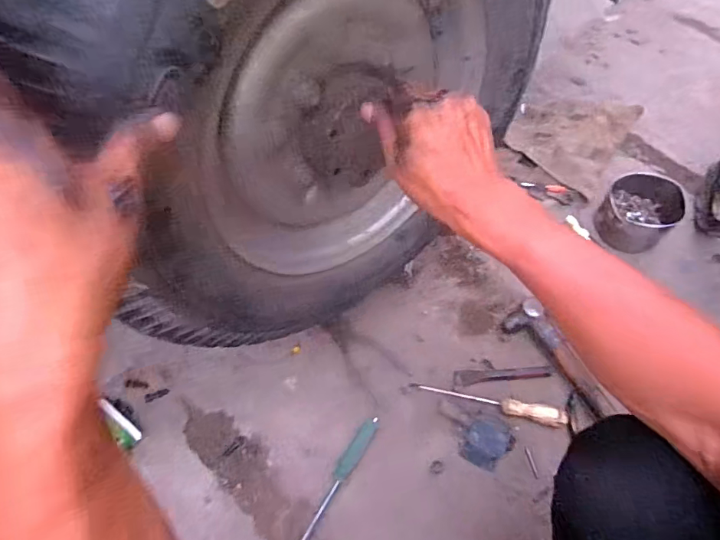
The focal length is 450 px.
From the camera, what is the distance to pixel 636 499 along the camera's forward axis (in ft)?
1.083

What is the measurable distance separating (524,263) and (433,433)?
0.446 m

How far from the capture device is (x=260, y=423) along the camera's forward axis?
73.8 centimetres

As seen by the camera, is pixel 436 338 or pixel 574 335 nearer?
pixel 574 335

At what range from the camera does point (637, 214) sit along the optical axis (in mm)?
809

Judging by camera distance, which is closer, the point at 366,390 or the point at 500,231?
the point at 500,231

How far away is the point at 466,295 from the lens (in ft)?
2.643

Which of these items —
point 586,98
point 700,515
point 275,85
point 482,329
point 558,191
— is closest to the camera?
point 700,515

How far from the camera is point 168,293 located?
0.397 metres

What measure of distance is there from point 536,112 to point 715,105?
1.354 ft

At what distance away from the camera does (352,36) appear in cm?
40.9

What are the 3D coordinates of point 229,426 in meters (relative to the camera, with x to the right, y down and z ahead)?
(-0.205, 0.251, 0.739)

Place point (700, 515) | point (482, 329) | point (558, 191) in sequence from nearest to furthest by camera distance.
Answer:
point (700, 515) < point (482, 329) < point (558, 191)

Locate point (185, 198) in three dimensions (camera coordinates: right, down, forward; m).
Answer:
(-0.130, -0.053, 0.365)

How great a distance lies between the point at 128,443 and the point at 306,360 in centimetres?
28.7

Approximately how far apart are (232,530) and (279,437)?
140mm

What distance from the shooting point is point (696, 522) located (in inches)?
11.67

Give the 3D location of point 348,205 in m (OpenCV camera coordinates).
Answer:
(-0.011, -0.074, 0.538)

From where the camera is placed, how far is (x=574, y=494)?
14.34 inches

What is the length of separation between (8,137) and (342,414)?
0.617 meters

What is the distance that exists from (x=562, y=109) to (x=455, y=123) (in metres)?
0.746

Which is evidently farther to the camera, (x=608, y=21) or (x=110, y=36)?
(x=608, y=21)

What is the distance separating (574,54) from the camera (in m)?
1.062
